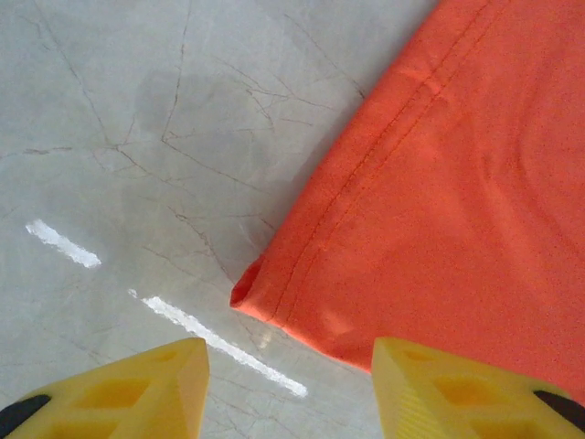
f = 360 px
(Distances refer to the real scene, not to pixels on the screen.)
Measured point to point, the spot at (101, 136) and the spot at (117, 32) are three centimetres apart.
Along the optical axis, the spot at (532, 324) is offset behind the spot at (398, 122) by four centimetres.
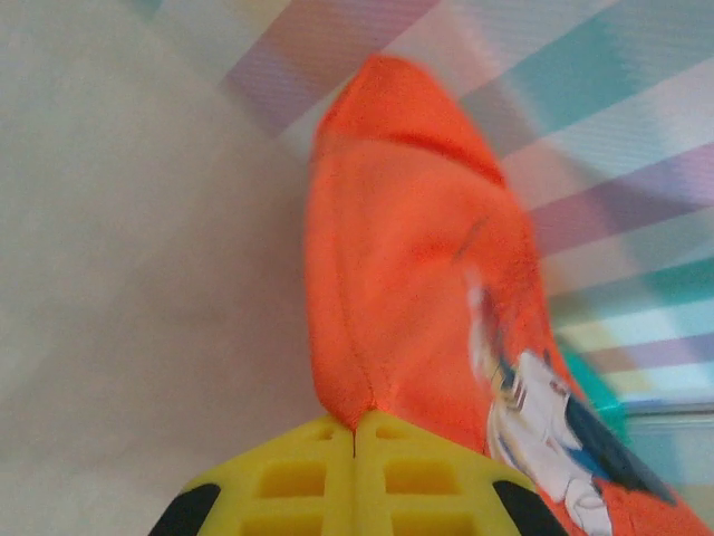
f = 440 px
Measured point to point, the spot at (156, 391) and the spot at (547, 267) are fifty-one centimetres apart.
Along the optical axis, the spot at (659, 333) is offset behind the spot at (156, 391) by thirty-one centimetres.
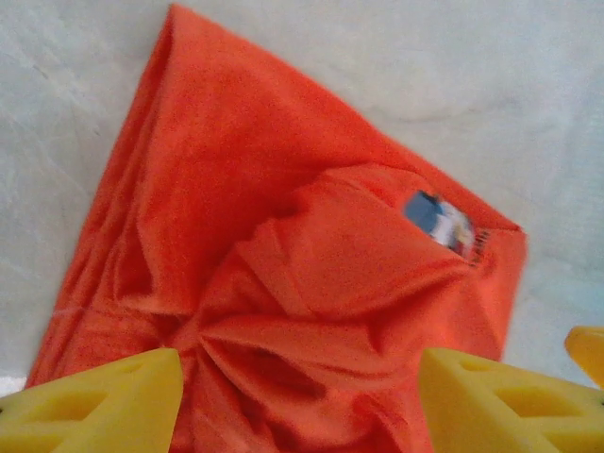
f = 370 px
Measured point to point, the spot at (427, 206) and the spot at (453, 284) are nine centimetres apart.
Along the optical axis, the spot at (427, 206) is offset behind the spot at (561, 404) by fifteen centimetres.
